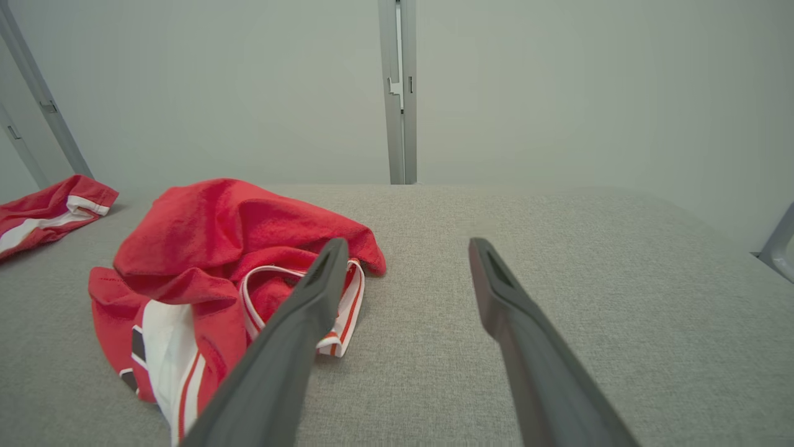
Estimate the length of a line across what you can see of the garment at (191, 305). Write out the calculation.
Physical span ≈ 21.2 cm
Opposite edges: (104, 352), (352, 221)
Span in pixels = √((352 − 104)² + (352 − 221)²) = 280 px
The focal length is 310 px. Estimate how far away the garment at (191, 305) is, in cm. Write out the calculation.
Distance from the camera = focal length × physical span / span in pixels = 310 × 21.2 / 280 = 23.5 cm
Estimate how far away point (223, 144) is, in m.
0.79
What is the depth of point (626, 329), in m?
0.24
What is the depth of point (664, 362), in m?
0.22
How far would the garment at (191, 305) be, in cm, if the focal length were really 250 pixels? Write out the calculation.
Distance from the camera = focal length × physical span / span in pixels = 250 × 21.2 / 280 = 18.9 cm
